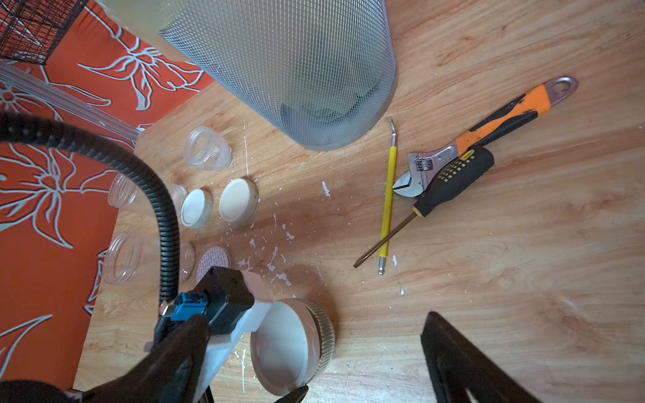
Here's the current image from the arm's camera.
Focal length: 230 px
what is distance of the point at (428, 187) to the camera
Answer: roughly 274 millimetres
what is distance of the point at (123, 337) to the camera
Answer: roughly 500 millimetres
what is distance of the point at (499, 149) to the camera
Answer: roughly 264 millimetres
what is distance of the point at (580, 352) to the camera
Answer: roughly 198 millimetres
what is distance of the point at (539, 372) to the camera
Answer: roughly 205 millimetres
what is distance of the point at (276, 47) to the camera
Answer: roughly 230 millimetres
